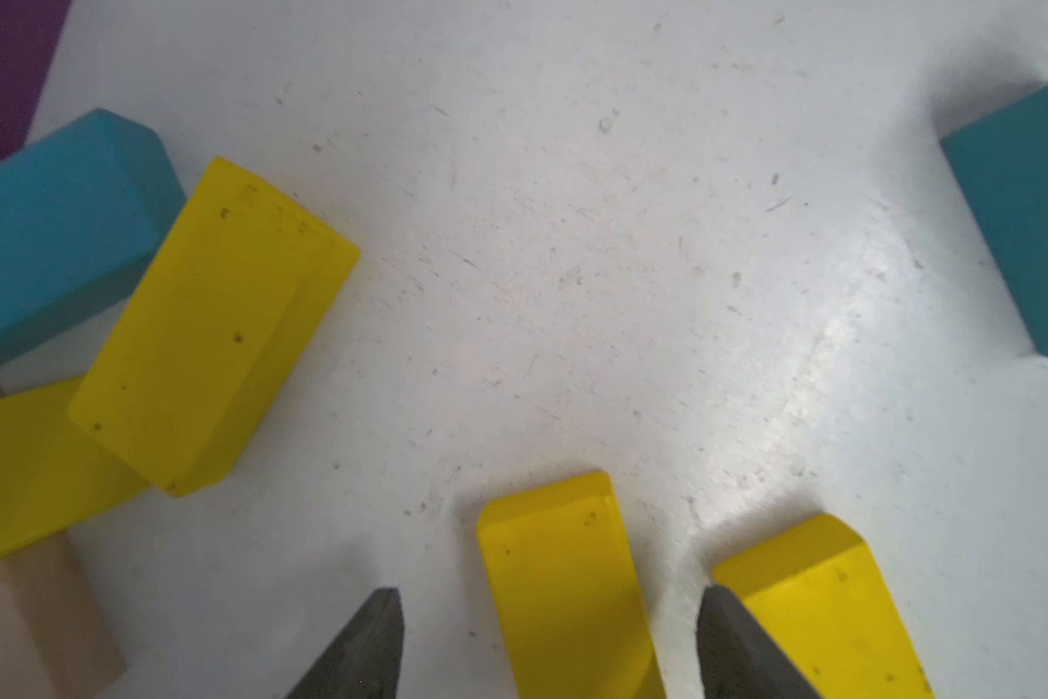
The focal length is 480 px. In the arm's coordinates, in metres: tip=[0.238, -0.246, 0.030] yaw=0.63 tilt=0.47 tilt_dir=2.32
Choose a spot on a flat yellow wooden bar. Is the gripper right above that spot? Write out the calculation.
Flat yellow wooden bar: pixel (575, 626)
Spot straight below the gripper: (523, 593)
Error right in the image ≈ 0.010 m
Error up in the image ≈ -0.006 m
Image right, in the arm's axes = (cos(yaw), sin(yaw)) = (cos(0.63), sin(0.63)) = (0.808, 0.589)
Image up, in the arm's axes = (-sin(yaw), cos(yaw)) = (-0.589, 0.808)
Move = error right × image right + error up × image up = 0.010 × (0.808, 0.589) + (-0.006) × (-0.589, 0.808) = (0.012, 0.001) m
Goal = tip + move = (0.238, -0.246) + (0.012, 0.001) = (0.250, -0.245) m
Distance to move = √(0.012² + 0.001²) = 0.012 m
Lined up (within 0.02 m)? 0.012 < 0.02, so yes
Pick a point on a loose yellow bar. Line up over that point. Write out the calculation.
Loose yellow bar: pixel (547, 536)
Spot straight below the gripper: (523, 593)
Error right in the image ≈ 0.005 m
Error up in the image ≈ 0.010 m
Image right, in the arm's axes = (cos(yaw), sin(yaw)) = (cos(0.63), sin(0.63)) = (0.808, 0.589)
Image up, in the arm's axes = (-sin(yaw), cos(yaw)) = (-0.589, 0.808)
Move = error right × image right + error up × image up = 0.005 × (0.808, 0.589) + 0.010 × (-0.589, 0.808) = (-0.002, 0.011) m
Goal = tip + move = (0.238, -0.246) + (-0.002, 0.011) = (0.236, -0.235) m
Distance to move = √((-0.002)² + 0.011²) = 0.011 m
Lined up before moving (within 0.02 m)? 0.011 < 0.02, so yes
